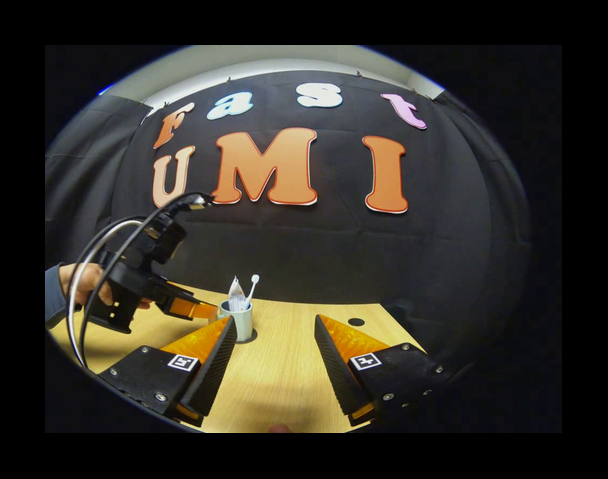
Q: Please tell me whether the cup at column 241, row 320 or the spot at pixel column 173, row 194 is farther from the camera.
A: The spot at pixel column 173, row 194
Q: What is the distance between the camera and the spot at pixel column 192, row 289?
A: 58.4 centimeters
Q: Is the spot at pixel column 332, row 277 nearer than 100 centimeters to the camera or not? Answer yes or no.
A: Yes
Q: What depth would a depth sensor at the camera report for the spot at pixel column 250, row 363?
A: 24.1 centimeters
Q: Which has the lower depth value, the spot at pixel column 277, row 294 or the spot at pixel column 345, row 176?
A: The spot at pixel column 345, row 176
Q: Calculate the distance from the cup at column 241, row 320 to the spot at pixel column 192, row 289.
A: 43.3 centimeters
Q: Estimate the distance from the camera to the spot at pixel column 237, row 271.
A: 58.0 centimeters
